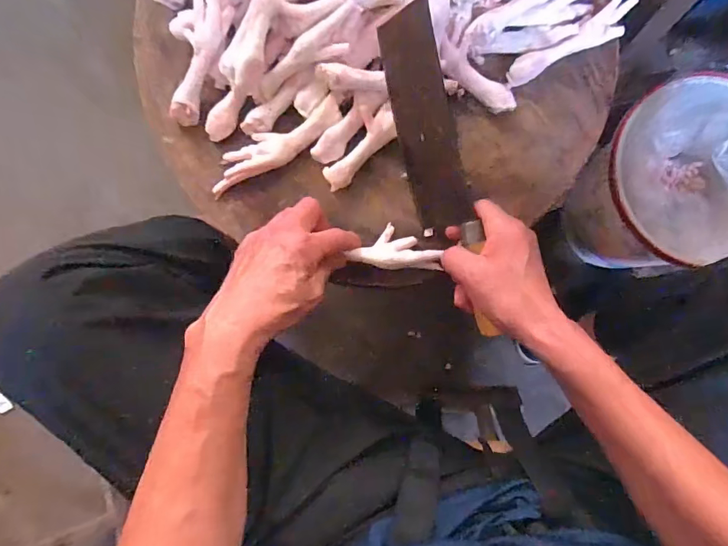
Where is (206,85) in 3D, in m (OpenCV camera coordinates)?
(-0.145, -0.176, 0.470)

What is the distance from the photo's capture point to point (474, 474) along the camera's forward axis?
35.9 centimetres

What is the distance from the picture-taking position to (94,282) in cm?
38.3

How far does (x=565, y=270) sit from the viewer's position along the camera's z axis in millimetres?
647

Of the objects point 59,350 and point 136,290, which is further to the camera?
point 136,290

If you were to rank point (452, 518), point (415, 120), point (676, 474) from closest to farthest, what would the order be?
point (676, 474) < point (452, 518) < point (415, 120)

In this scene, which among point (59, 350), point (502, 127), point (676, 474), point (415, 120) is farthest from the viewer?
point (502, 127)

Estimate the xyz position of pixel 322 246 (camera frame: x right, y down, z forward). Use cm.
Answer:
(-3.2, -2.1, 38.8)

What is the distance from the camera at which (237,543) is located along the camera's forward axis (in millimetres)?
340

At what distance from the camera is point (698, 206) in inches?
23.54

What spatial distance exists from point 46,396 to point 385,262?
10.93 inches

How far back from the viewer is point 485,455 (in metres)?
0.380

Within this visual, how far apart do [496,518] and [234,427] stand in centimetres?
20.7

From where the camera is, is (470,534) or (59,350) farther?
(59,350)

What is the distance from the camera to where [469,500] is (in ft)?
1.089

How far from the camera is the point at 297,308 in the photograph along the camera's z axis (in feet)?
1.204

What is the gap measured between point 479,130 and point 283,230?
222 mm

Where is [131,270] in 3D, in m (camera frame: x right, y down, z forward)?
(-0.190, 0.000, 0.409)

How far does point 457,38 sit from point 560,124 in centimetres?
13.0

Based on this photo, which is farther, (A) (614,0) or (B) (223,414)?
(A) (614,0)

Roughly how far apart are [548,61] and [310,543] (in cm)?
48.2

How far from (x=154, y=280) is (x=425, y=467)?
29.0 centimetres

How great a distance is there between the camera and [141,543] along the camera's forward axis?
0.305 m
